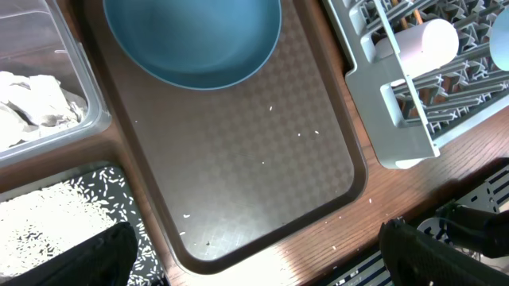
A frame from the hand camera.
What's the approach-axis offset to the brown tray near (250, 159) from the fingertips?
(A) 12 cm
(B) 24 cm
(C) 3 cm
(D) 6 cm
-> B
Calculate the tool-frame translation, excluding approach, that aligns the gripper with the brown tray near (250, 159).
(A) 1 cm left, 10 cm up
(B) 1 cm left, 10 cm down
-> B
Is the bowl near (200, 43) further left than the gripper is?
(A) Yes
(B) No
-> A
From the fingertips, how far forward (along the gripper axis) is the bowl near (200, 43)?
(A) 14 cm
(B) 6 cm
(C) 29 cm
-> C
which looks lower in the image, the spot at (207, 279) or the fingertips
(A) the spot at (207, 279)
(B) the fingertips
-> A
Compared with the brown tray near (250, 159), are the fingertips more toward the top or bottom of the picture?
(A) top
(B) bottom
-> B
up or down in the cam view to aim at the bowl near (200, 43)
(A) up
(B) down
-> A
